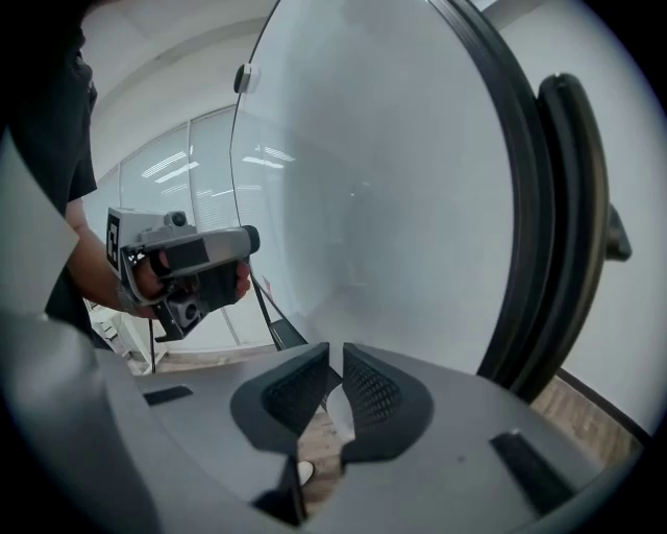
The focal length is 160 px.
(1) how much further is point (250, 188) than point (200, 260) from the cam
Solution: The gap is 13.8 inches.
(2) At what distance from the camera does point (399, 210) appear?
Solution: I'd estimate 4.0 inches.
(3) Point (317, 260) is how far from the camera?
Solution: Roughly 8.7 inches.
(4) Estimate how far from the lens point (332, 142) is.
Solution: That's 5.0 inches.
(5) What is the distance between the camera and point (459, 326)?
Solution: Roughly 3.4 inches.
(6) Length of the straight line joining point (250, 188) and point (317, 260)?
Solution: About 16.7 inches, straight-line.
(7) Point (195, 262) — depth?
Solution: Close to 3.9 inches.
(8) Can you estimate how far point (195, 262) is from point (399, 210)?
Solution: It's about 6.2 inches.
